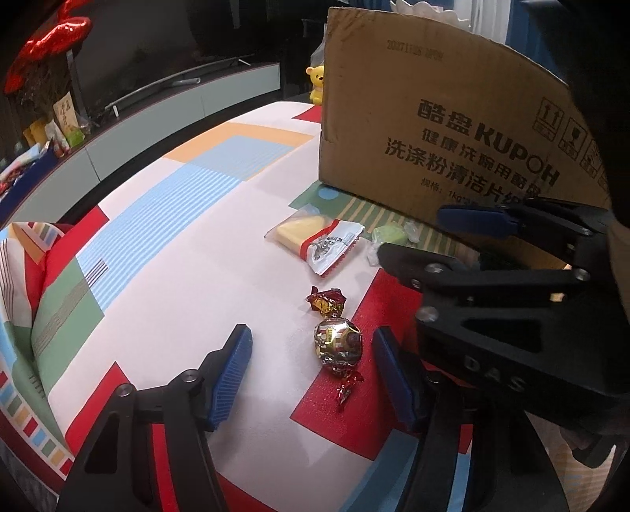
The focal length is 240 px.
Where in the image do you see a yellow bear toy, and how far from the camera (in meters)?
[317,84], 0.347 meters

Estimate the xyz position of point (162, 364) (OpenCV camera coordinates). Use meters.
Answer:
(-0.085, 0.055, 0.110)

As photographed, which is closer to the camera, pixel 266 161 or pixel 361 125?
pixel 361 125

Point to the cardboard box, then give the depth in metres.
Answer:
(433, 117), 0.111 metres

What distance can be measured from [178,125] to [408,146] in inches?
48.83

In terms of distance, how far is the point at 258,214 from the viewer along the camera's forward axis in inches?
7.18

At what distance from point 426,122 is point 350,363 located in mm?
142

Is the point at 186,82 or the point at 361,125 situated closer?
the point at 361,125

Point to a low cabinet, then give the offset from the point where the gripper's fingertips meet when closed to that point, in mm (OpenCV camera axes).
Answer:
(177, 106), offset (-650, -814, 709)

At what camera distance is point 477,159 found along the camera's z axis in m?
0.114

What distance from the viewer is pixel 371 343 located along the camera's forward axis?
0.122 meters

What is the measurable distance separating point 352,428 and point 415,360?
0.154ft

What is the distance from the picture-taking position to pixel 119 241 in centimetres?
16.7

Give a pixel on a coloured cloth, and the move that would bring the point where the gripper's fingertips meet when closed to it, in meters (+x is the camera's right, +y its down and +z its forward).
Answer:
(177, 244), offset (-0.102, -0.052, 0.033)

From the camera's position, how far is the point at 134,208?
19.4cm

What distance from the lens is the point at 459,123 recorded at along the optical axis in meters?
0.104

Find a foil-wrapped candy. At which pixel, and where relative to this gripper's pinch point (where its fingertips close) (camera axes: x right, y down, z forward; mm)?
[338, 347], offset (12, 1, -27)

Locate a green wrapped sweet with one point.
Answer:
(389,236)

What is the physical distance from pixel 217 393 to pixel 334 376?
0.205 ft

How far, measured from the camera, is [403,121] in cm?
12.4

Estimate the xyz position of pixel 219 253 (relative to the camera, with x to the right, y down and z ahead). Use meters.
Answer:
(-0.064, -0.010, 0.159)

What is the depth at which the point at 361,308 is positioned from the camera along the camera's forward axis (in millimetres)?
135

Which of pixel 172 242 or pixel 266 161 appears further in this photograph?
pixel 266 161
